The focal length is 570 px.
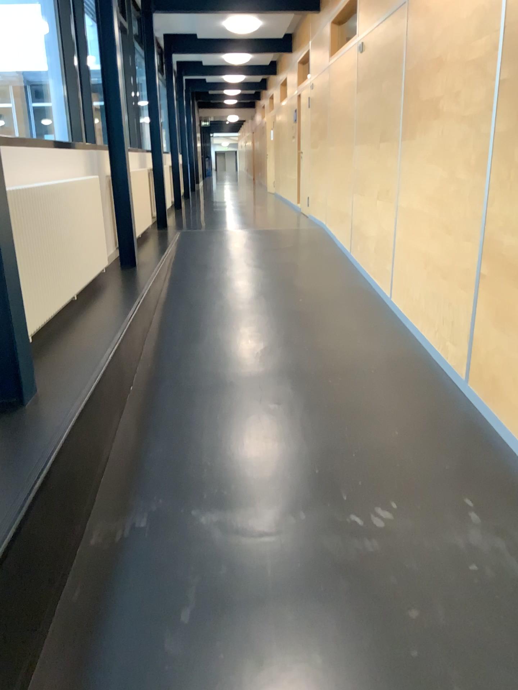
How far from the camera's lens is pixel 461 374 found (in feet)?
11.6

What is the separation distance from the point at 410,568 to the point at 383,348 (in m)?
2.13

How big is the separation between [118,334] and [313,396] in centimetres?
121

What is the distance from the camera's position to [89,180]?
4301 mm

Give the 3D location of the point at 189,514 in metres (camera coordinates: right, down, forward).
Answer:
(-0.29, 0.76, 2.43)

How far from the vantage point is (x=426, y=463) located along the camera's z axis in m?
2.78

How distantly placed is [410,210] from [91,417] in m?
2.89

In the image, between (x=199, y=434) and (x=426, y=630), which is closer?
(x=426, y=630)

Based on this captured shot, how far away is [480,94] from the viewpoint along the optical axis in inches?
120

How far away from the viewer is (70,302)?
3896mm

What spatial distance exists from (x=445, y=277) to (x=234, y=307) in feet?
6.12

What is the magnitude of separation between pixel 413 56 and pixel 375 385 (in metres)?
2.40

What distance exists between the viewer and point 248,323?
14.9 ft

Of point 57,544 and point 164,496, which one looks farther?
point 164,496

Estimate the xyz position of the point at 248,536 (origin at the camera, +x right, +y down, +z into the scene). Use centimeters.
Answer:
(-4, 80, 229)

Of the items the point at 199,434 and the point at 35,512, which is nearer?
the point at 35,512

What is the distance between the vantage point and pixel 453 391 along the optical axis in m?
3.46

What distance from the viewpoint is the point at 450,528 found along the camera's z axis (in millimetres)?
2332

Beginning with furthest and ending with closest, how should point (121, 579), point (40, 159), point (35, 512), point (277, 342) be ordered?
point (277, 342), point (40, 159), point (121, 579), point (35, 512)

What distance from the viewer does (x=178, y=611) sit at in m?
1.92

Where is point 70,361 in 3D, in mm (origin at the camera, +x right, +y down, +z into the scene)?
(-939, 119, 2857)

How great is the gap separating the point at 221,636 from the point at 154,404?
5.61ft

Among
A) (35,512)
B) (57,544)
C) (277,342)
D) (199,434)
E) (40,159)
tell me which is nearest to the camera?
(35,512)
